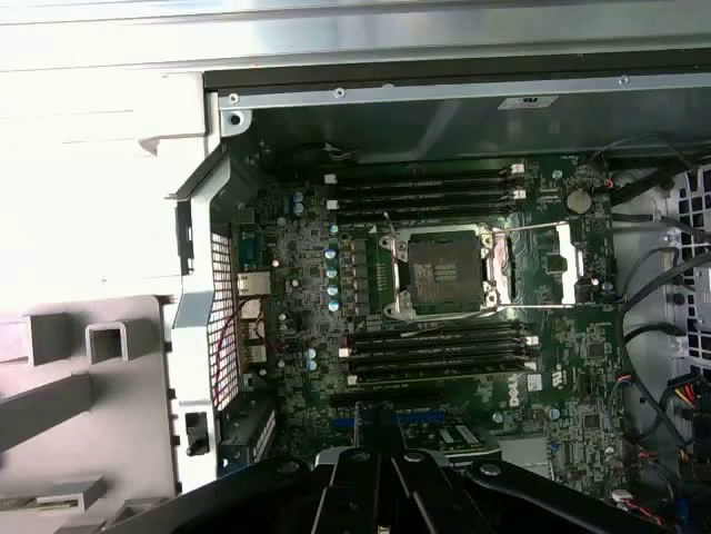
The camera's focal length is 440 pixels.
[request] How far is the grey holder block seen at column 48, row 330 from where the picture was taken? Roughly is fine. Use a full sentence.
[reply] The camera is separated from the grey holder block seen at column 48, row 330 by 34 centimeters.
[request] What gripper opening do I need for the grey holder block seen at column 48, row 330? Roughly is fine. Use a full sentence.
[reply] The physical width of the grey holder block seen at column 48, row 330 comes out to 3 centimeters.
